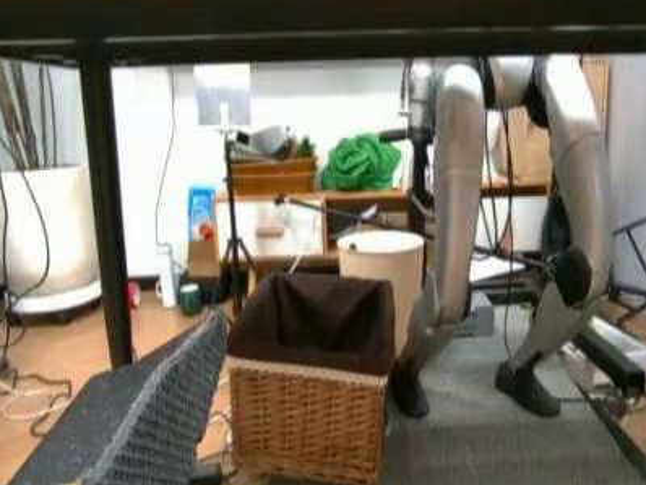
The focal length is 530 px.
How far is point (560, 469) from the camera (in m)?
1.084
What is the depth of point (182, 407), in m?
0.101
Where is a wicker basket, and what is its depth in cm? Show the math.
Location: (305, 420)
Edges: (231, 413), (384, 433)
Size in pixels = √((384 − 231)² + (433 − 413)²) = 154 px
Real size ≈ 29.8 cm
Depth = focal length × real size ÷ size in pixels = 530 × 29.8 ÷ 154 = 102.6 cm
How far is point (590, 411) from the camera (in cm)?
128.8
